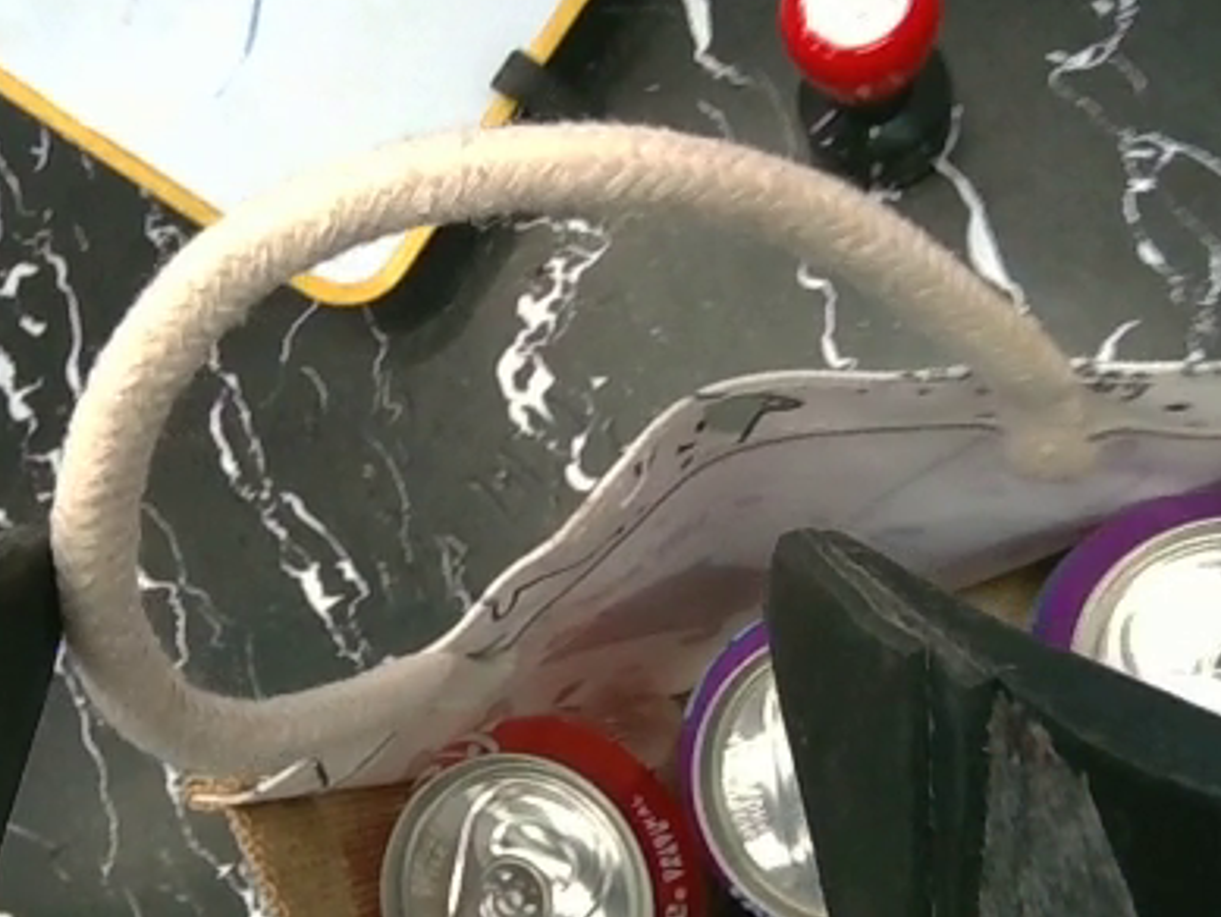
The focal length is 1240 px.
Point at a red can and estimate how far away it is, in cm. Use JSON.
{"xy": [547, 874], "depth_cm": 22.8}
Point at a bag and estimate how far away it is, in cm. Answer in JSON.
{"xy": [971, 472], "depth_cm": 22.3}
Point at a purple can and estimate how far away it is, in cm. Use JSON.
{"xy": [742, 786], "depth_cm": 22.2}
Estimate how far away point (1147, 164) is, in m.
0.318
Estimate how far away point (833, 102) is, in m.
0.320
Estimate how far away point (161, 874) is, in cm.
38.5
